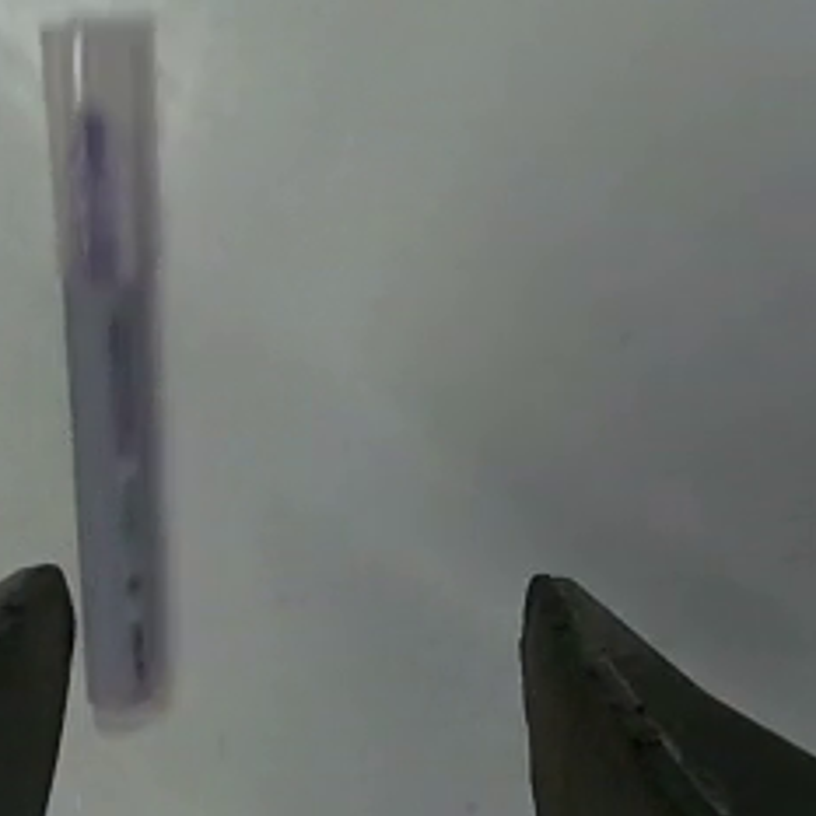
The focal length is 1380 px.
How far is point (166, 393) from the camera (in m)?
0.223
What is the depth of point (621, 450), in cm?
21.5
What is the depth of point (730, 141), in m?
0.196
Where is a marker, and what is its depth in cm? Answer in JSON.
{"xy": [96, 61], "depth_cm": 20.5}
